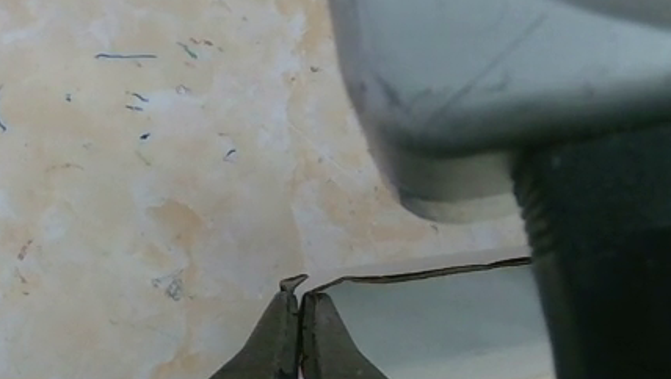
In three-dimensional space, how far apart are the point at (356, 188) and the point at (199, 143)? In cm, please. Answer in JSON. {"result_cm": 6}
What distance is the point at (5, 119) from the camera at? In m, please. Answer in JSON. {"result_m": 0.26}
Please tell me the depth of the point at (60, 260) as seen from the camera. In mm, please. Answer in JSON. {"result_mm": 238}
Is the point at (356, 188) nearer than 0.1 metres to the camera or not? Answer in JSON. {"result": false}
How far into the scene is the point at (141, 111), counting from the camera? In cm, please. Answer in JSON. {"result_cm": 27}
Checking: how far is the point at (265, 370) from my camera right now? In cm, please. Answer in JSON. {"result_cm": 9}
